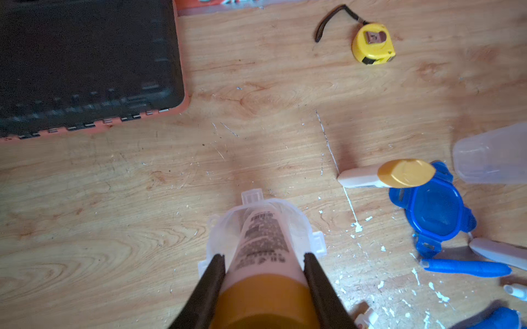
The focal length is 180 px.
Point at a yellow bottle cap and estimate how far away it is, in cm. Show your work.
Pixel: (403, 173)
Edges: (405, 159), (407, 187)
Size in the image = √((407 − 405)² + (187 − 159)²) = 28 px
Actual size ≈ 2.3 cm
Depth = focal length × actual size / size in the image = 180 × 2.3 / 28 = 14.8 cm
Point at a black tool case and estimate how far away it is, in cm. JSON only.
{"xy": [90, 63], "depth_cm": 22.8}
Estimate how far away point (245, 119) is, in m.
0.283
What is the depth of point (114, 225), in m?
0.255
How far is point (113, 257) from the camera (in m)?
0.249
